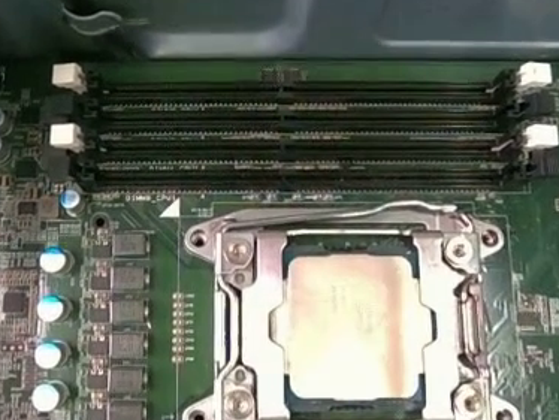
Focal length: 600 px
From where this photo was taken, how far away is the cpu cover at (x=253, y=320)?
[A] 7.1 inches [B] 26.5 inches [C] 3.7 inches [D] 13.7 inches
A
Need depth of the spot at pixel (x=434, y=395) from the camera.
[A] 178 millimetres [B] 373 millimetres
A
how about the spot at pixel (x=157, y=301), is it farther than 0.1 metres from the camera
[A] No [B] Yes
B
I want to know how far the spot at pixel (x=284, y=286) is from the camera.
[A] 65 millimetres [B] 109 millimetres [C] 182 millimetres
C
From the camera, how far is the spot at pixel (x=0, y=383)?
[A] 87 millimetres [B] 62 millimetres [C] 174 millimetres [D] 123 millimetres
C
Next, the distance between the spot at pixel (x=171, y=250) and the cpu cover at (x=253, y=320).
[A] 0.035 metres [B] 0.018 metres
A
